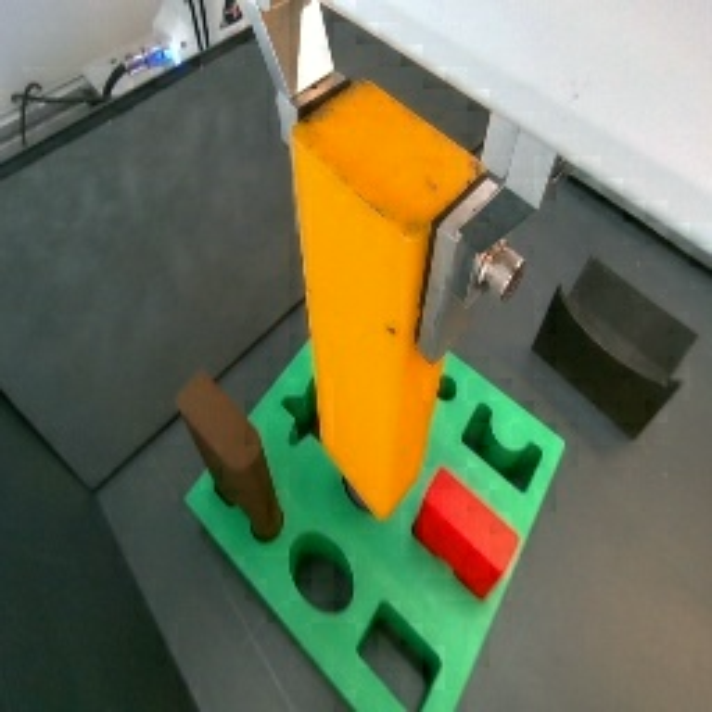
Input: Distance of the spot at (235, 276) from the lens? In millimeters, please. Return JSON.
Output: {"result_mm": 462}
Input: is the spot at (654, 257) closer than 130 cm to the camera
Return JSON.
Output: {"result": true}
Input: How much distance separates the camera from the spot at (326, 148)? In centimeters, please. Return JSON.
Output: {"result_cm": 12.2}
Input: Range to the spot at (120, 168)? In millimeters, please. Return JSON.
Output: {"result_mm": 401}
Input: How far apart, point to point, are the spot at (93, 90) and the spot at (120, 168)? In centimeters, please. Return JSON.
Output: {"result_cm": 44.2}
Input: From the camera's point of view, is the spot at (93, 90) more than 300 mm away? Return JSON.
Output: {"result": true}
